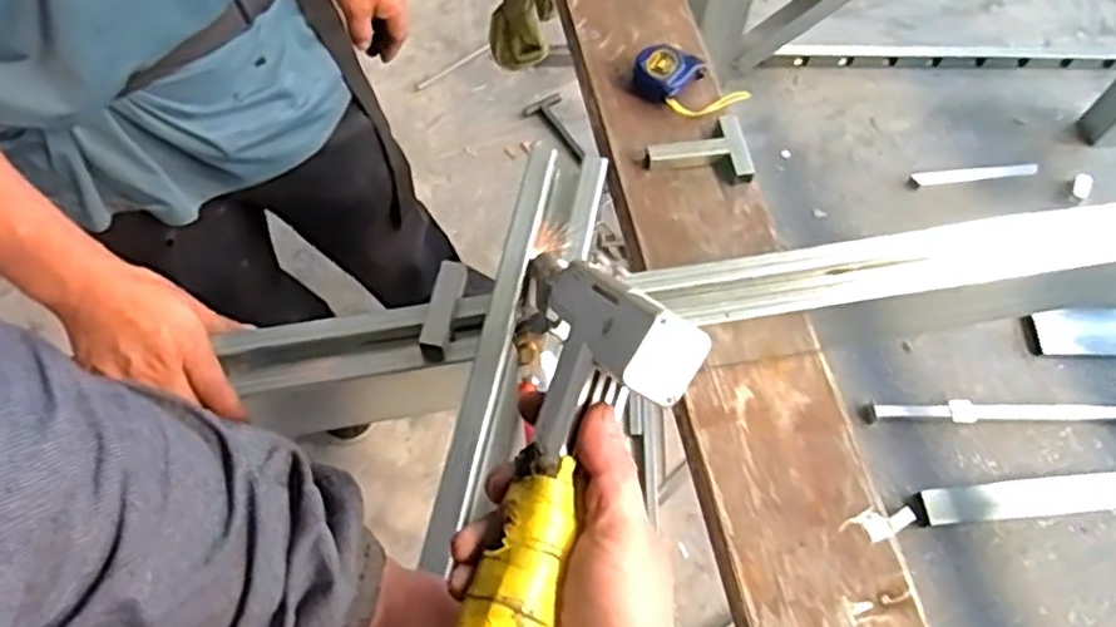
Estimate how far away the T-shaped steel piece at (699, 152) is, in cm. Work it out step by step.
Edges: (645, 154), (755, 170)
Physical size ~ 12.0 cm
Apparent size = sqrt((755 - 645)**2 + (170 - 154)**2) = 111 px
Focal length ~ 790 px
Depth = focal length * physical size / apparent size = 790 * 12.0 / 111 = 85.4 cm
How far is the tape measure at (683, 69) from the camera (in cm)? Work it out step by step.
Edges: (638, 54), (748, 99)
Physical size ~ 13.6 cm
Apparent size = sqrt((748 - 638)**2 + (99 - 54)**2) = 119 px
Depth = focal length * physical size / apparent size = 790 * 13.6 / 119 = 90.3 cm
